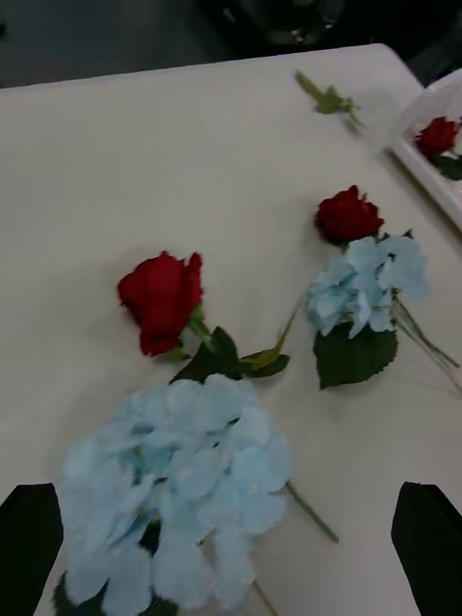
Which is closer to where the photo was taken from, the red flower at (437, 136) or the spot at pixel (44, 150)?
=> The spot at pixel (44, 150) is nearer the lens.
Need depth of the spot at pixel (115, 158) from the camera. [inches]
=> Its depth is about 16.4 inches.
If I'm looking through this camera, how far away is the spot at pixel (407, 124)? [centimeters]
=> It's roughly 69.1 centimeters from the lens.
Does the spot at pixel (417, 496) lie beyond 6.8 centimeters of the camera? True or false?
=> True.
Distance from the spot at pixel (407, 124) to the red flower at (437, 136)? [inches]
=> About 3.5 inches.
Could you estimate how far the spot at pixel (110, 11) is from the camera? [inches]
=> I'd estimate 68.1 inches.
